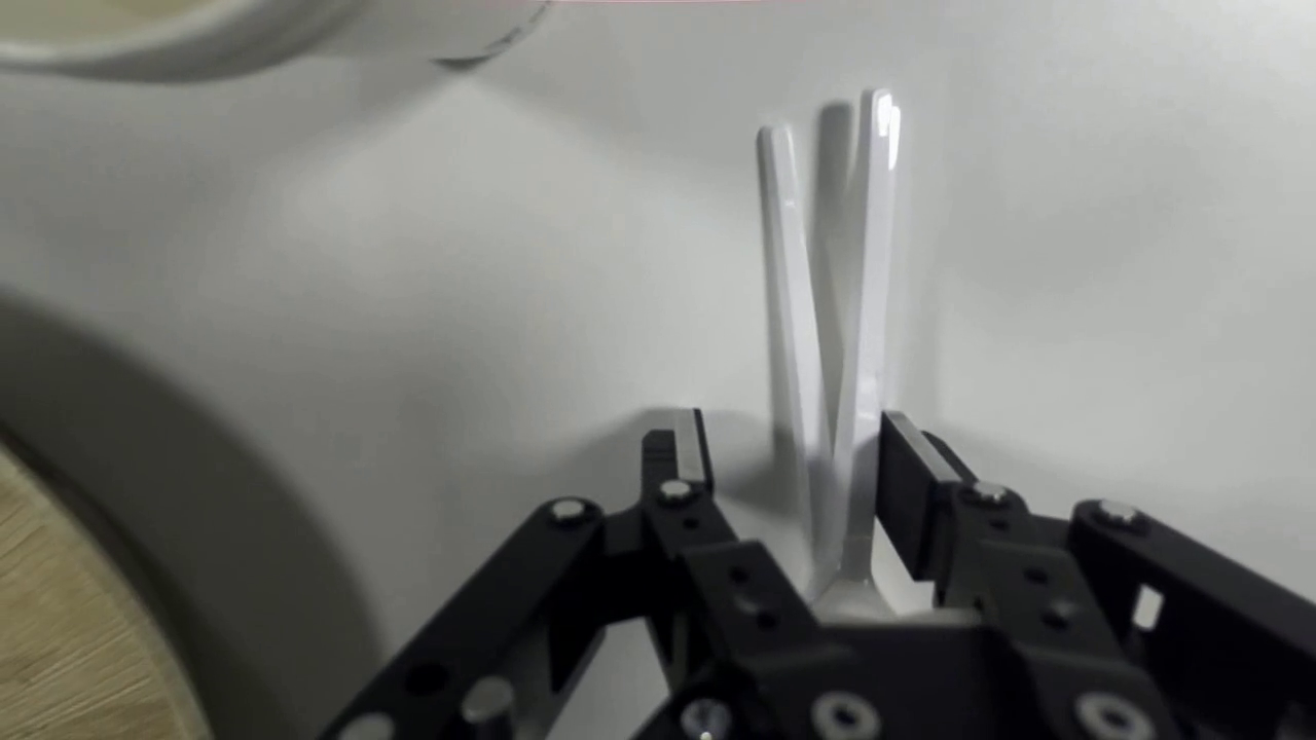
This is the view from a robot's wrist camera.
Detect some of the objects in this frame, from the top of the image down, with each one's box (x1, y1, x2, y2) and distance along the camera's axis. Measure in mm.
- white plastic tongs: [759, 90, 901, 619]; 169 mm
- round wooden object: [0, 444, 212, 740]; 201 mm

